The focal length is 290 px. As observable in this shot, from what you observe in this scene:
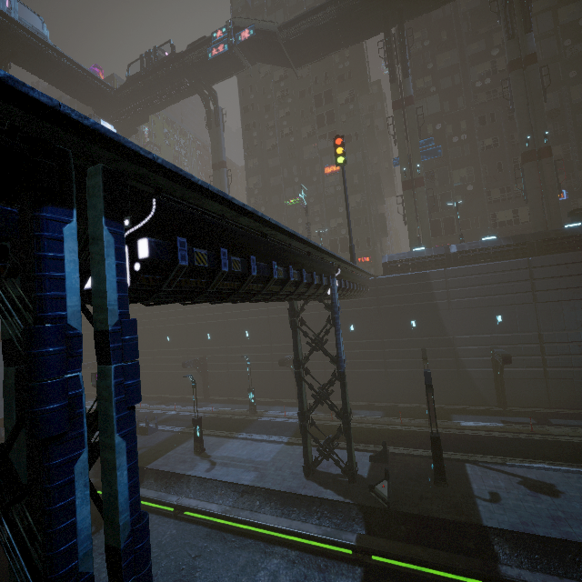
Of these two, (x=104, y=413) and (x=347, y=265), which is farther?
(x=347, y=265)

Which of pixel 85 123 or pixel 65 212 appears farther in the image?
pixel 65 212

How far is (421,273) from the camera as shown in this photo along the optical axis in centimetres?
2647

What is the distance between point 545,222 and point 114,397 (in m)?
34.9

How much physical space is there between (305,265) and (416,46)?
132 feet

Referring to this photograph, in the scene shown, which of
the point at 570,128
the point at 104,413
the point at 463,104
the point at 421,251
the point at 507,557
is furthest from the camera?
the point at 463,104

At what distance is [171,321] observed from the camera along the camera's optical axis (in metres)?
38.1

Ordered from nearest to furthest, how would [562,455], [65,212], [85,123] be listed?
1. [85,123]
2. [65,212]
3. [562,455]

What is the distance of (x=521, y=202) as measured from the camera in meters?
32.8

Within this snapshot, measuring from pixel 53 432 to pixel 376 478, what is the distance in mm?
16883

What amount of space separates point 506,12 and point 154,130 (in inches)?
2687

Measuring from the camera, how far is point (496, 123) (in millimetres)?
33938

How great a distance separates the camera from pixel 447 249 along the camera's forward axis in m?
26.6

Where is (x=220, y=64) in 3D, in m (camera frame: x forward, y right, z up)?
(36.72, -8.89, 28.63)

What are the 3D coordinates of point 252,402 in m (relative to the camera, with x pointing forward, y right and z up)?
(27.66, -3.67, -10.59)

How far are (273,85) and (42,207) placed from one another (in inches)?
1987

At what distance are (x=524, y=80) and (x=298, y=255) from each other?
1311 inches

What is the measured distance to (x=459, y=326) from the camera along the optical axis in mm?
25375

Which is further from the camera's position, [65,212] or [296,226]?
[296,226]

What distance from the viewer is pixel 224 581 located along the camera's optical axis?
38.7ft

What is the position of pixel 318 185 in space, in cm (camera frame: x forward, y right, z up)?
(4266, 407, 1540)

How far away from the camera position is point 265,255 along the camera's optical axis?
29.6ft

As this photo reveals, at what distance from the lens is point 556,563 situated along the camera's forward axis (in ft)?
35.3
